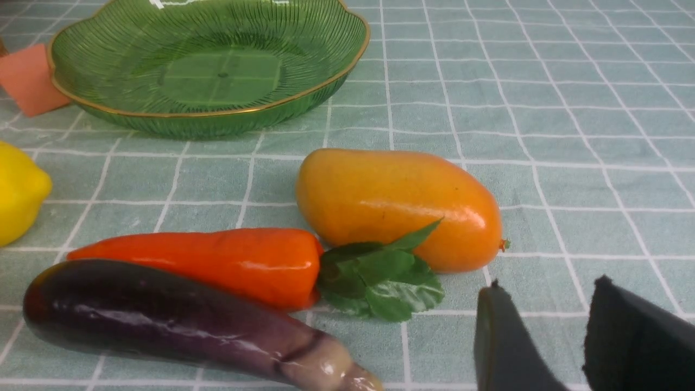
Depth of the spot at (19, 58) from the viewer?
About 371 mm.

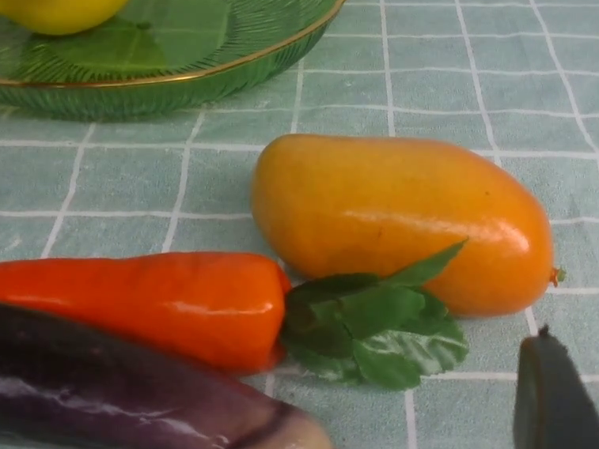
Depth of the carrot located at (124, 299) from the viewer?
About 242 mm.

